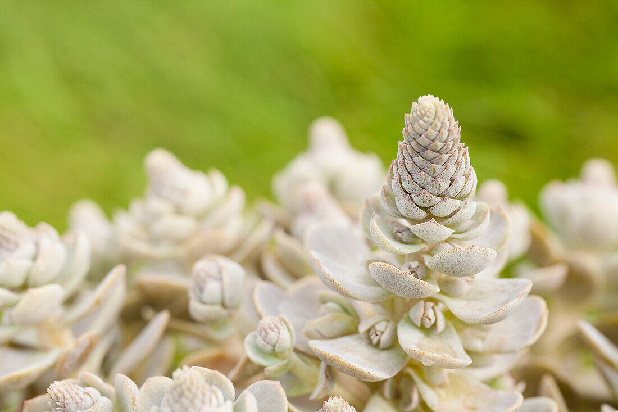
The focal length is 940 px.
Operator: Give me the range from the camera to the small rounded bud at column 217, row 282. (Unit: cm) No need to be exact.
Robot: 22
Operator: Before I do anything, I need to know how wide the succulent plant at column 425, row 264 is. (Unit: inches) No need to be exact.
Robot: 2
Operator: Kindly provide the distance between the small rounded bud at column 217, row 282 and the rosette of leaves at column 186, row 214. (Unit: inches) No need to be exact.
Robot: 2
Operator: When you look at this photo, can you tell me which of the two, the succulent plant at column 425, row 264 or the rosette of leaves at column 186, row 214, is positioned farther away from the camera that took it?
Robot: rosette of leaves
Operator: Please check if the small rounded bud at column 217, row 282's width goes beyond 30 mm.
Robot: no
